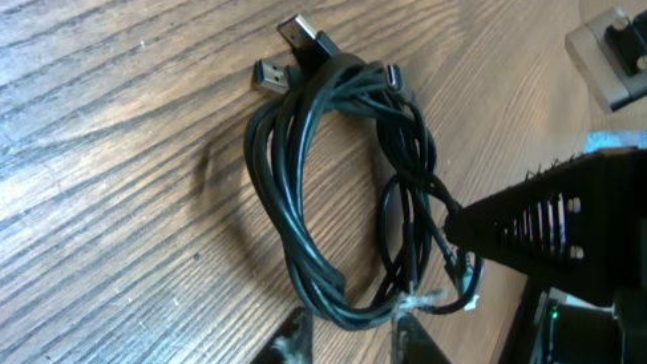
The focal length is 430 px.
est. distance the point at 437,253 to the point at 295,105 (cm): 18.4
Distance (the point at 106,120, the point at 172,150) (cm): 2.3
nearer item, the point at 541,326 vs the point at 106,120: point at 106,120
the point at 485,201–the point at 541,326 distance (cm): 29.1
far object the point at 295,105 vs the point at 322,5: point at 322,5
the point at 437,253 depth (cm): 30.9
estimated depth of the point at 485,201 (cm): 21.3
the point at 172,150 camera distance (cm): 15.5
